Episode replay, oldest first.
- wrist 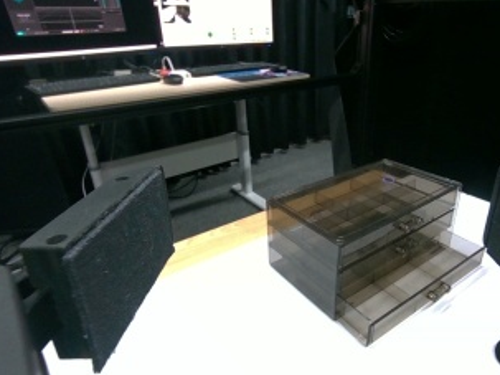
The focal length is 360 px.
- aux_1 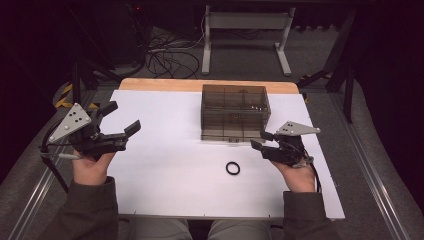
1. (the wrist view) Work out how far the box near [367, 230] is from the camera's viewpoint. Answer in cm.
38.1 centimeters
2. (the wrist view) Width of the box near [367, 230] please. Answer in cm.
24.6 centimeters
